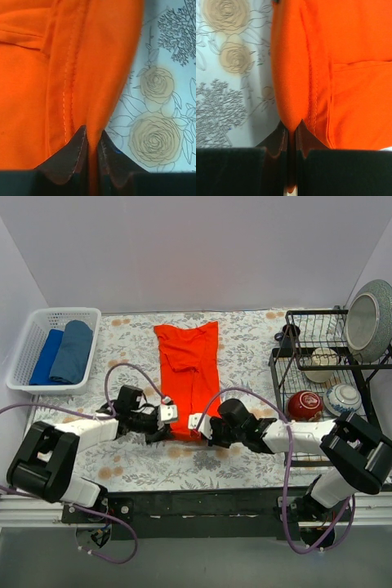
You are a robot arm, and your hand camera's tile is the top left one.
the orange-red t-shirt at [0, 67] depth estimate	16.0 centimetres
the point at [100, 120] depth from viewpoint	12.9 centimetres
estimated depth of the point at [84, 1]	16.4 centimetres
